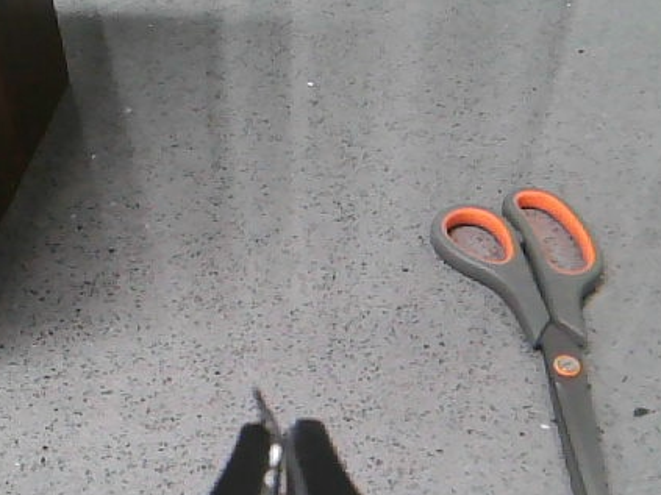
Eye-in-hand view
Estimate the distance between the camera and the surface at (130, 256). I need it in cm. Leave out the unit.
37.8

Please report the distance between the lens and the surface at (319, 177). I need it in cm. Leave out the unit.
43.2

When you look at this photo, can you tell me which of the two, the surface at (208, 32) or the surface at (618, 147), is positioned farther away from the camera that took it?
surface at (208, 32)

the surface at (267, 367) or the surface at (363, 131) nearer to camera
surface at (267, 367)

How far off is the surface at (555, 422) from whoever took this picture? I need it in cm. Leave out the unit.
31.5

